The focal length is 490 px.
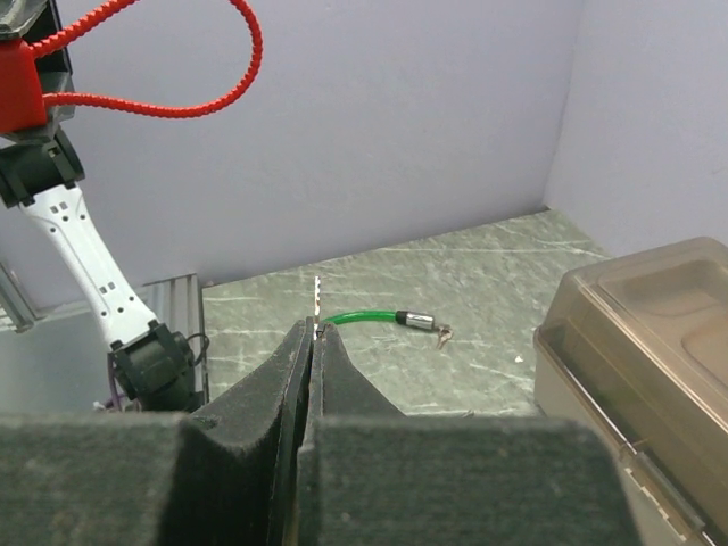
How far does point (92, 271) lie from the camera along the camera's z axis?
0.538m

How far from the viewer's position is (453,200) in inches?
38.25

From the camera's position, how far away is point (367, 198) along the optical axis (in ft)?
2.979

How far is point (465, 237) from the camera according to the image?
0.949 m

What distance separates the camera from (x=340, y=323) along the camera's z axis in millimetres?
783

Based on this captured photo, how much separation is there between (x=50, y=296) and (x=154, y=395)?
0.376 m

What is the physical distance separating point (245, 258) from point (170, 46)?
379mm

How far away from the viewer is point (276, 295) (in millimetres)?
847

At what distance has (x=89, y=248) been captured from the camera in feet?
1.766

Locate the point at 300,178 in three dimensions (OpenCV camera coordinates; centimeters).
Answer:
(-11.0, -16.3, 84.0)

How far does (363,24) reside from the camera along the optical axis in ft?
2.380

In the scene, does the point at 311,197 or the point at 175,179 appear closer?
the point at 175,179

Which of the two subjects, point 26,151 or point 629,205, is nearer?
point 26,151

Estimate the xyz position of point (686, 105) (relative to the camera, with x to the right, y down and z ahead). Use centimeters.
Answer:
(43.5, -22.7, 68.8)

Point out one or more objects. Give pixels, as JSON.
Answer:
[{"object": "key", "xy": [317, 299]}]

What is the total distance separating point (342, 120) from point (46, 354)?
23.88 inches

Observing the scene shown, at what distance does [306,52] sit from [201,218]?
1.050ft

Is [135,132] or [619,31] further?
[619,31]
